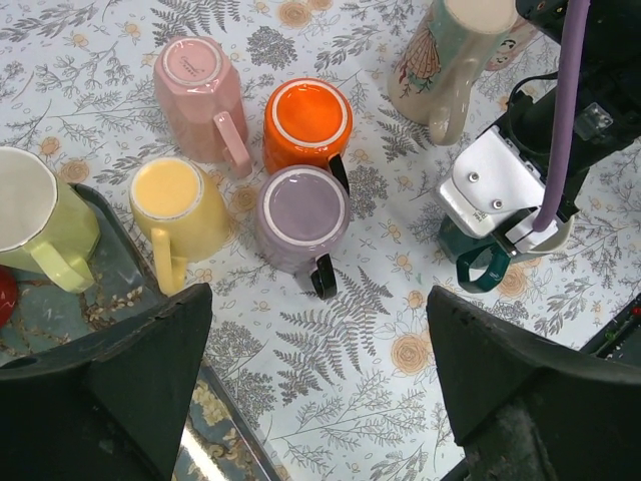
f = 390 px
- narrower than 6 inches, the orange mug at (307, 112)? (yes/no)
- Yes
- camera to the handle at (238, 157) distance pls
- 14.6 inches
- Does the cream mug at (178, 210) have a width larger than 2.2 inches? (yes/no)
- Yes
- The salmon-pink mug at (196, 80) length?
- 4.8 inches
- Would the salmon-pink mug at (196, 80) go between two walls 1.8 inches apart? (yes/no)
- No
